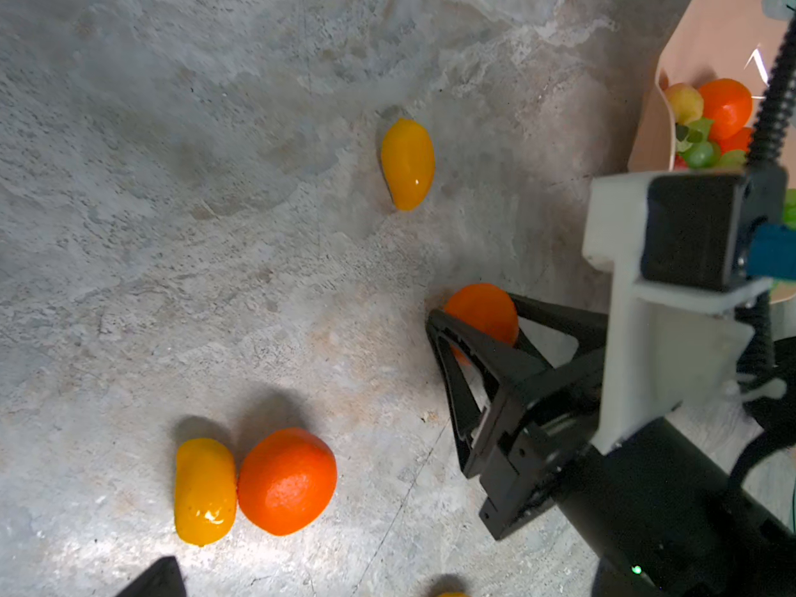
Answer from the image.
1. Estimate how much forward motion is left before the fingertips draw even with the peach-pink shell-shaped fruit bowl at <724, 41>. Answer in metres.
About 0.323 metres.
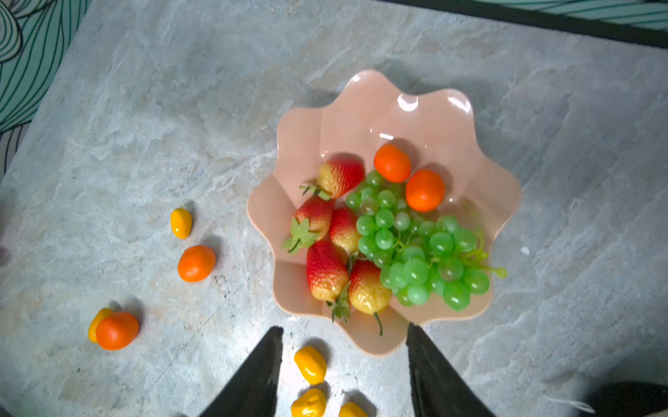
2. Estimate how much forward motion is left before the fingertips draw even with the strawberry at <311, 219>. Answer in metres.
About 0.156 metres.
